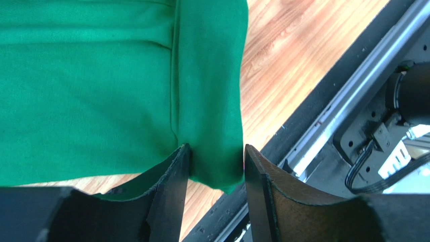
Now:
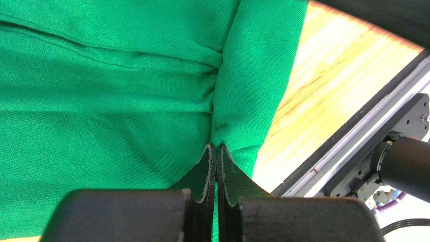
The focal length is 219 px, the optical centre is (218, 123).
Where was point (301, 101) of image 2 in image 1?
[272, 38]
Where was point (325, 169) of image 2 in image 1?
[330, 118]
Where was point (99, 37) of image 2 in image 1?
out of view
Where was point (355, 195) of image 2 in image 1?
[374, 141]
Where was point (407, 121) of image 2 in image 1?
[424, 47]
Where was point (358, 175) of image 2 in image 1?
[373, 117]
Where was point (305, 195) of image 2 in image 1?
[309, 149]
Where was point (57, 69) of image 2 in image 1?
out of view
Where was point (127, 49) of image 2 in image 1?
out of view
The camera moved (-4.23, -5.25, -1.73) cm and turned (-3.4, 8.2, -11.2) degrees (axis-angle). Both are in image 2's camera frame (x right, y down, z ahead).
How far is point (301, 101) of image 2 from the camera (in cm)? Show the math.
Same point in image 1: (272, 38)
Lens distortion: small
With the camera's turn undone = (272, 38) rotated by (3.4, -8.2, 11.2) degrees = (257, 35)
Shift in y = 35 - 101 = -66 px
Pixels from centre = 35 - 123 = -88 px
Depth = (focal length * move down - pixels from centre * move ahead) / shift = (219 * (-5.25) - (-88) * (-1.73)) / (-66) = (-1149.75 - 152.24) / (-66) = -1301.99 / (-66) = 19.7 cm
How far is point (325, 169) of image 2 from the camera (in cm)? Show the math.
Same point in image 1: (330, 118)
Lens distortion: small
With the camera's turn undone = (330, 118) rotated by (3.4, -8.2, 11.2) degrees = (293, 123)
Shift in y = 123 - 169 = -46 px
Pixels from centre = 123 - 123 = 0 px
Depth = (focal length * move down - pixels from centre * move ahead) / shift = (219 * (-5.25) - 0 * (-1.73)) / (-46) = (-1149.75 - 0) / (-46) = -1149.75 / (-46) = 25.0 cm
